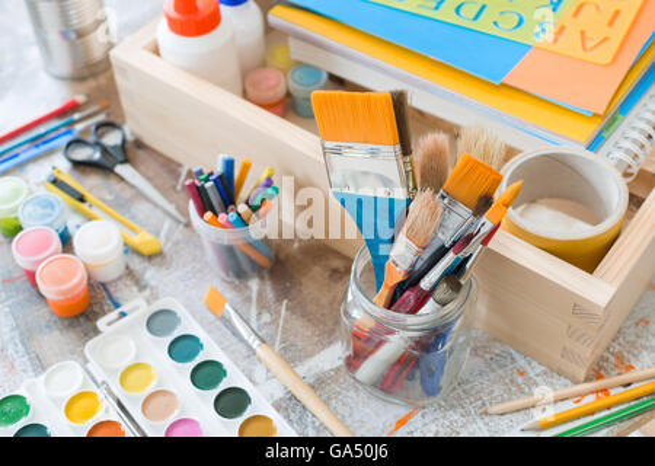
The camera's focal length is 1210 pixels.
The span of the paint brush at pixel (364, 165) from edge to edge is 5.1 centimeters.
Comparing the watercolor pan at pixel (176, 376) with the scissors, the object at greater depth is the scissors.
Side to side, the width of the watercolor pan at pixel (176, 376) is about 8.6 centimeters.
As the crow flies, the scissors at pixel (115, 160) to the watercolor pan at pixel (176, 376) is 23.6 centimeters.
